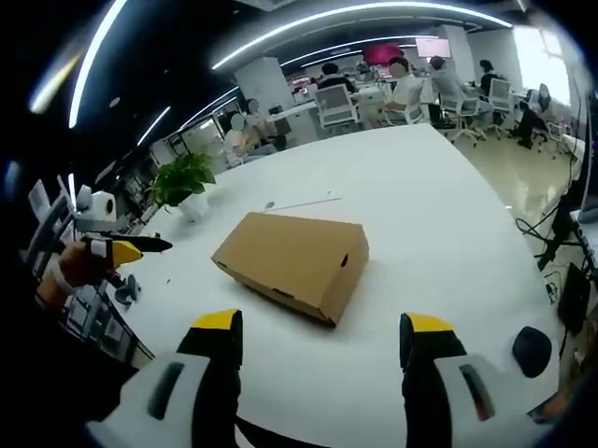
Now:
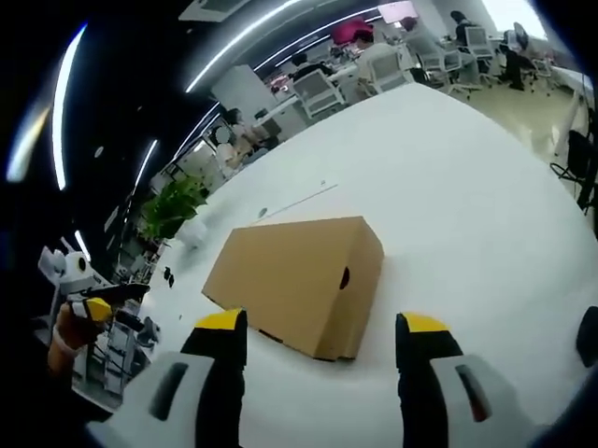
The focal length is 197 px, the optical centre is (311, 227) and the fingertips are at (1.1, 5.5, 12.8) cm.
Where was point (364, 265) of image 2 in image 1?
[357, 259]
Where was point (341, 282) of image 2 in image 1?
[342, 261]
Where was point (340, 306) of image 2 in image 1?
[338, 279]
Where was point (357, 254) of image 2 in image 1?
[354, 250]
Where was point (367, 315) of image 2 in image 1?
[350, 296]
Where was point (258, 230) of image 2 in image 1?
[272, 217]
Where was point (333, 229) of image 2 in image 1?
[339, 228]
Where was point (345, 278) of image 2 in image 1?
[345, 260]
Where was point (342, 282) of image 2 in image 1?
[342, 262]
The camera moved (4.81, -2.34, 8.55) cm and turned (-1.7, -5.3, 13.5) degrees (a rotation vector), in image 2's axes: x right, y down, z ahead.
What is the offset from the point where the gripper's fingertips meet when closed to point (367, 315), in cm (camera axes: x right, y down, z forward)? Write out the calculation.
Match in image 1: (350, 296)
Lens distortion: too large to triangulate
Depth by eye ≈ 22.2 cm
Right of the camera ≈ 7.0 cm
Down from the camera ≈ 11.1 cm
Offset = (right, down, depth) - fingertips = (7.0, 11.1, 22.2) - (1.1, 5.5, 12.8) = (5.9, 5.6, 9.4) cm
Between the fingers? no
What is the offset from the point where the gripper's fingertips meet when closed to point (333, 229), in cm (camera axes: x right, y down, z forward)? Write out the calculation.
Match in image 1: (339, 228)
Lens distortion: small
Without the rotation = (339, 228) rotated by (1.7, 5.3, -13.5) degrees = (357, 213)
Disparity in x = 357 - 333 = 24 px
Pixels from centre = 357 - 311 = 46 px
Depth = (focal length × move right - pixels from centre × move ahead) / disparity = (197 × 4.81 - 46 × 8.55) / 24 = (947.57 - 393.3) / 24 = 554.27 / 24 = 23.1 cm
Right of the camera = (x - centre x) × depth / focal length = (333 - 311) × 23.1 / 197 = 2.6 cm
Down from the camera = (y - centre y) × depth / focal length = (229 - 227) × 23.1 / 197 = 0.2 cm
Offset = (right, down, depth) - fingertips = (2.6, 0.2, 23.1) - (1.1, 5.5, 12.8) = (1.5, -5.3, 10.3) cm
Between the fingers? no
